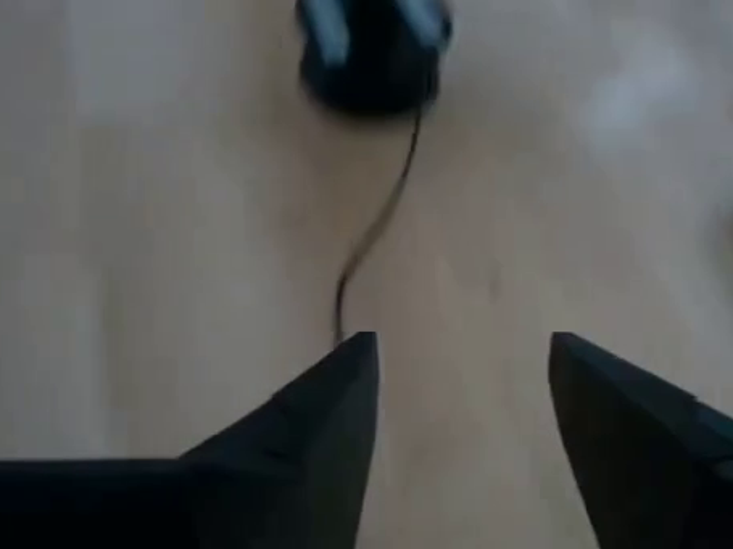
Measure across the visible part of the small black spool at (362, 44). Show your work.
True size ≈ 6.2 cm
Edge pixels: (306, 44), (447, 44)
Apparent size = 447 − 306 = 141 px
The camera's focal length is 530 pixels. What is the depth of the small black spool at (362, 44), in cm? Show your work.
Distance = focal length × true size ÷ apparent size = 530 × 6.2 ÷ 141 = 23.3 cm
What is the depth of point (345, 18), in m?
0.222
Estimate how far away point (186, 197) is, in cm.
20.9
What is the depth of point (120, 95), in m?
0.227
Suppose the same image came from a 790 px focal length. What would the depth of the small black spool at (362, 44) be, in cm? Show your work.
Distance = focal length × true size ÷ apparent size = 790 × 6.2 ÷ 141 = 34.7 cm
